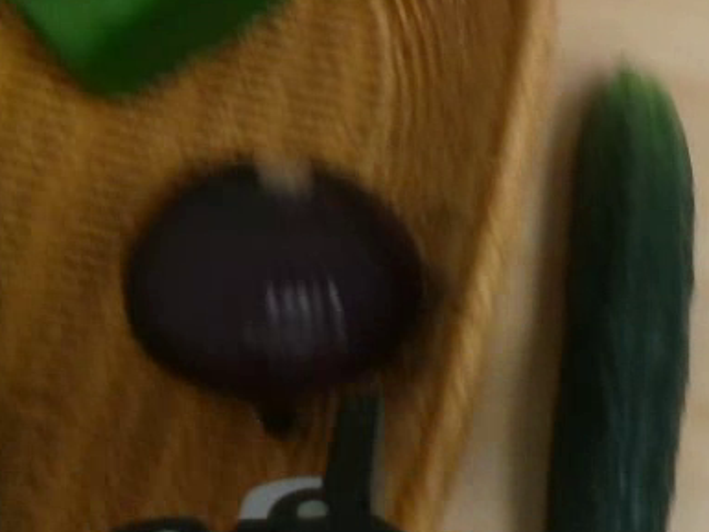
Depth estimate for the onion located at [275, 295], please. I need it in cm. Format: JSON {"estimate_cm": 27.9}
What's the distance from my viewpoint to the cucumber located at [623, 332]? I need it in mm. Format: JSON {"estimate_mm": 324}
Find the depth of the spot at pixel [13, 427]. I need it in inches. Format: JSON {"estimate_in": 13.9}
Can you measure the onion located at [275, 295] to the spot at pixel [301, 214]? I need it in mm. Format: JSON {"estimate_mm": 23}
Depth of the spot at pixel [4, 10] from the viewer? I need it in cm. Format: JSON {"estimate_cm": 38.0}
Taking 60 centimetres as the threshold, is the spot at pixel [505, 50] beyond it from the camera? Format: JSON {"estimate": false}
